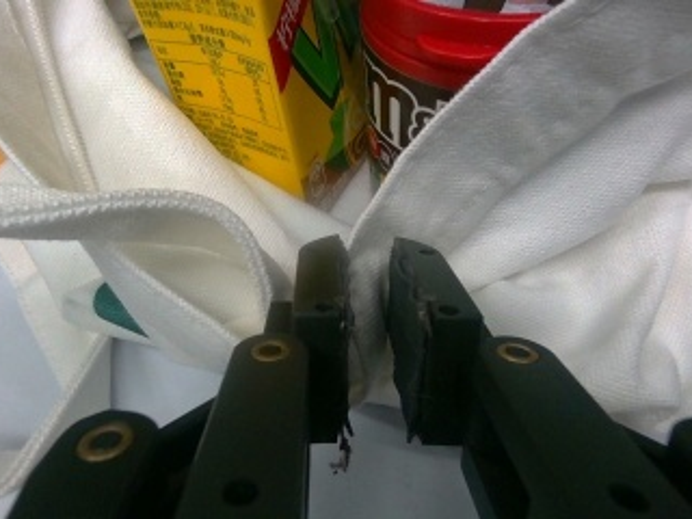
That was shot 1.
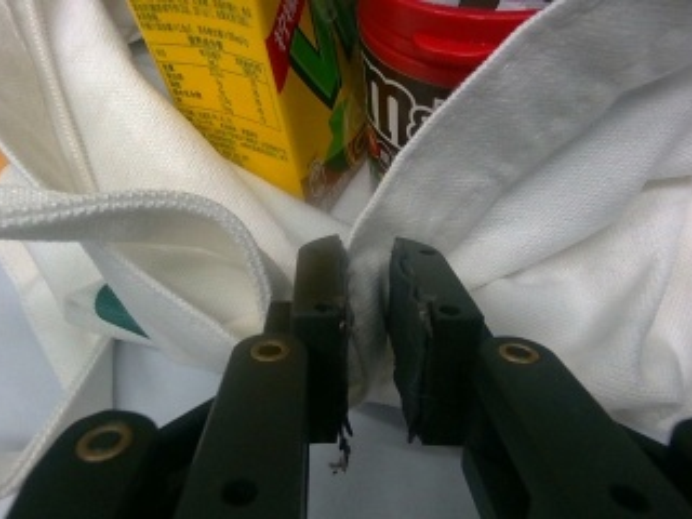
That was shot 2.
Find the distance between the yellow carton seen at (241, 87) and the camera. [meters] 0.118 m
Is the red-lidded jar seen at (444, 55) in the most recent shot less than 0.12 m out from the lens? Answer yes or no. yes
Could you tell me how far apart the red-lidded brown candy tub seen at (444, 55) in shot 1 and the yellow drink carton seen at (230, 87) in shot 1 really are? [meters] 0.058 m
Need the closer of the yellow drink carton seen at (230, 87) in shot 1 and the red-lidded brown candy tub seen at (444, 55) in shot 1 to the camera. the red-lidded brown candy tub
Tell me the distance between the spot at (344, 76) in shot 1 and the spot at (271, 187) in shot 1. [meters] 0.039 m
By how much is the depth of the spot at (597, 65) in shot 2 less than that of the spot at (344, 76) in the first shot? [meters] 0.059 m
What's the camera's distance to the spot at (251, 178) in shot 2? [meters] 0.137 m
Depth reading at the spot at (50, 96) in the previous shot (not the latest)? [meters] 0.121 m
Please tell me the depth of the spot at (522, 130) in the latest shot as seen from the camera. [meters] 0.090 m
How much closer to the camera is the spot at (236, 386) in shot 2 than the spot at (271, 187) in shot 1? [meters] 0.078 m
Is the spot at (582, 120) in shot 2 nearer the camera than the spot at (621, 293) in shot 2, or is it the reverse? the spot at (582, 120) in shot 2
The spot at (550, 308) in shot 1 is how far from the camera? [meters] 0.102 m
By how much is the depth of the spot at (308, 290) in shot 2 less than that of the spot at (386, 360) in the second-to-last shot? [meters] 0.022 m
